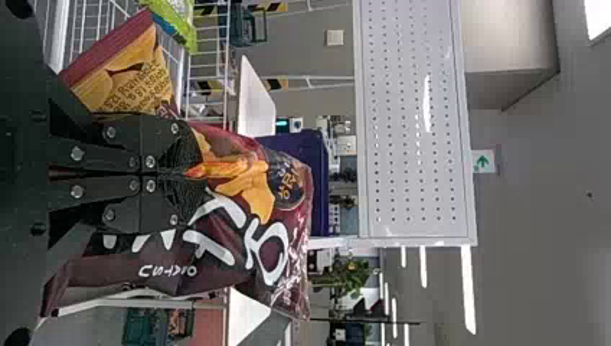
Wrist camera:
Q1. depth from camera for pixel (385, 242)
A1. Looks like 523 mm.

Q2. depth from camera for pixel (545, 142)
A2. Looks like 2288 mm.

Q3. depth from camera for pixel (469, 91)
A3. Looks like 2511 mm.

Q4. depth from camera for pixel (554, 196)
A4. Looks like 2196 mm.

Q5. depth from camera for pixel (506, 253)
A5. Looks like 2820 mm.

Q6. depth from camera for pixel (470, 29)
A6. Looks like 2230 mm.

